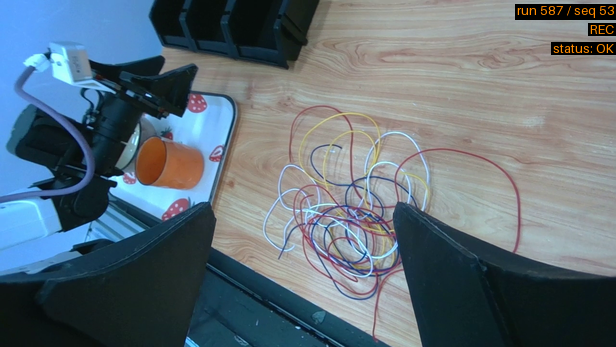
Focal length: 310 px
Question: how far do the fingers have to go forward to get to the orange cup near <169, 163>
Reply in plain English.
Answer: Around 25.5 centimeters to go.

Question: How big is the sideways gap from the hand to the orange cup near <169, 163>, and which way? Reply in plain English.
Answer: My estimate is 22.4 centimeters left.

